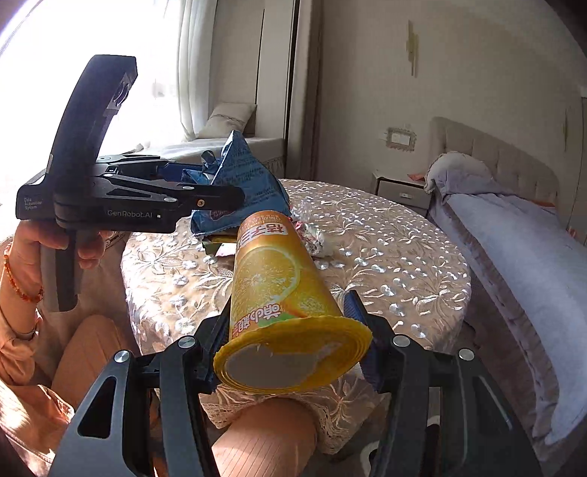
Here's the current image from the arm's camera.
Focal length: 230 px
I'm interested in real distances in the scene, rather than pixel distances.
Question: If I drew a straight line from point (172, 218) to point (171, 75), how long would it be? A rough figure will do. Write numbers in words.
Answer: One thousand seven hundred fifteen millimetres.

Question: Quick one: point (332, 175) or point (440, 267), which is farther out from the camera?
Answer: Point (332, 175).

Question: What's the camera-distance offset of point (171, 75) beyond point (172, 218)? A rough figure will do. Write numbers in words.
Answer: One thousand thirty millimetres.

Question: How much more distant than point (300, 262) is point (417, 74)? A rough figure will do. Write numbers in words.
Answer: One thousand three hundred fifty-two millimetres.

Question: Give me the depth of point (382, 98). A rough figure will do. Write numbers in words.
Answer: One thousand six hundred forty-four millimetres.

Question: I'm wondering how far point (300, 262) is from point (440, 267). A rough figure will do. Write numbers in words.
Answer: Three hundred eighty-eight millimetres.

